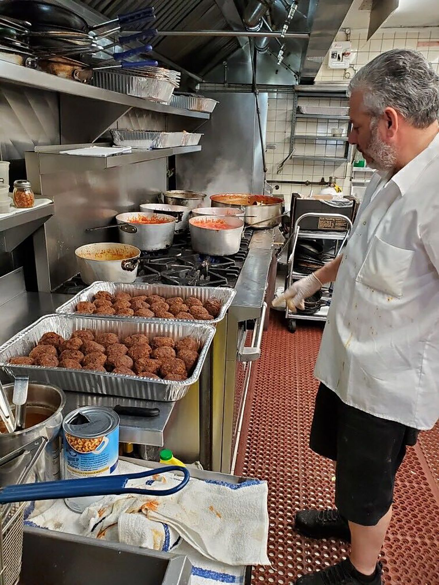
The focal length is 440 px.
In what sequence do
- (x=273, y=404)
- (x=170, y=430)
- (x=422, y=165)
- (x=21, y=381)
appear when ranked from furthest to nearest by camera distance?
1. (x=273, y=404)
2. (x=170, y=430)
3. (x=422, y=165)
4. (x=21, y=381)

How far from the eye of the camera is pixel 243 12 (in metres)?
3.02

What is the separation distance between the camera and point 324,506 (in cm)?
198

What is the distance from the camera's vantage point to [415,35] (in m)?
4.76

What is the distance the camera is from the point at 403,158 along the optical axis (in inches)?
49.7

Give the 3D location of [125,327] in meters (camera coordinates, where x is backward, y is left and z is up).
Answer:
(-1.48, 0.31, -0.12)

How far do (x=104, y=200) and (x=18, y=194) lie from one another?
106cm

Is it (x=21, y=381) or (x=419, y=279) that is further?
(x=419, y=279)

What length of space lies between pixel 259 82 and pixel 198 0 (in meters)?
2.36

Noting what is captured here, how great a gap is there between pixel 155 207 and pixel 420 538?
221 cm

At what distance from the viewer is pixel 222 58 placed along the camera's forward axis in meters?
4.61

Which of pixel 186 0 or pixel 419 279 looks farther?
pixel 186 0

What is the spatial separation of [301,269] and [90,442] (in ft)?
10.4

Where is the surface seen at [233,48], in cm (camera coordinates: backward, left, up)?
(-455, -15, 251)

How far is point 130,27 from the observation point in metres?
2.32

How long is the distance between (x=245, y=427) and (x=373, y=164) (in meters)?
1.67

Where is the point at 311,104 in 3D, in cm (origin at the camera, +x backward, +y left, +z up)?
(-514, -106, 218)

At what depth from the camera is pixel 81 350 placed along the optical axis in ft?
4.39

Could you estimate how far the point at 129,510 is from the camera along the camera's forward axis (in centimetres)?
92

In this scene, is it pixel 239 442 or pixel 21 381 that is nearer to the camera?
pixel 21 381

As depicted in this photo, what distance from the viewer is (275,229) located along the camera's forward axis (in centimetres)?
314

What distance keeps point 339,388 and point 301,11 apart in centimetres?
322

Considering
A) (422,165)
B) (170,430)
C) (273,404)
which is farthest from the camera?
(273,404)
